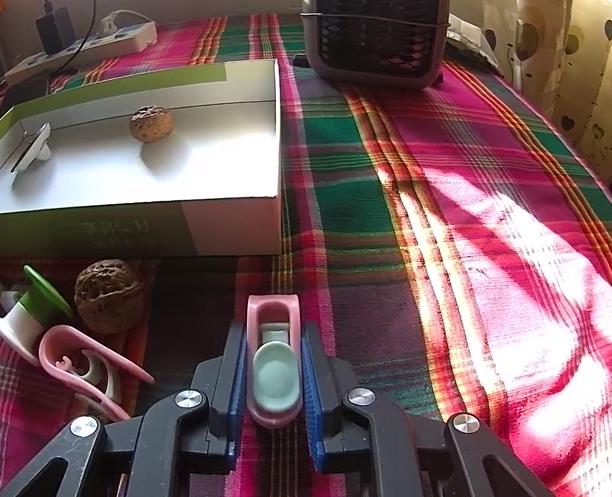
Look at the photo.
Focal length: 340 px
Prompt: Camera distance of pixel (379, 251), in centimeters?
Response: 15.7

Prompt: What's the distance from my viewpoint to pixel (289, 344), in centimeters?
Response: 11.1

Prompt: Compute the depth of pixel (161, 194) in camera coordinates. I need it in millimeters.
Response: 176

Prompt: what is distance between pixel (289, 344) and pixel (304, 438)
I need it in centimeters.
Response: 3.4

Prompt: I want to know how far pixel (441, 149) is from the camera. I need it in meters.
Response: 0.213

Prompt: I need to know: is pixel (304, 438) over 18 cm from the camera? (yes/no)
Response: No

